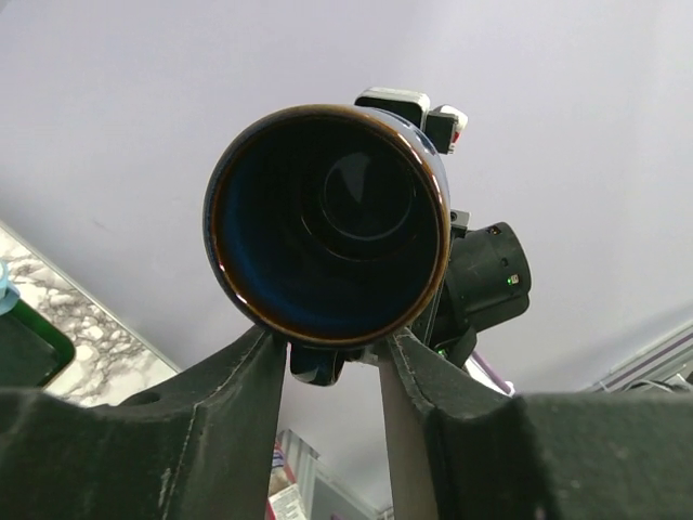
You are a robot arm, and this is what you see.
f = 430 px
<question>Which is further off, point x=641, y=117 or point x=507, y=351? Return JSON.</question>
<answer>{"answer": "point x=507, y=351"}</answer>
<question>What depth does the camera see point x=597, y=109 at (centimetres)? A rough figure will do. Return JSON.</question>
<answer>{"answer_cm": 58}</answer>
<question>Between point x=559, y=372 and point x=115, y=194, which is further from where the shot was taken? Return JSON.</question>
<answer>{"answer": "point x=559, y=372"}</answer>
<question>Distance of point x=118, y=64 from the lens (centimetres)? A rough figure will do. Return JSON.</question>
<answer>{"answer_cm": 58}</answer>
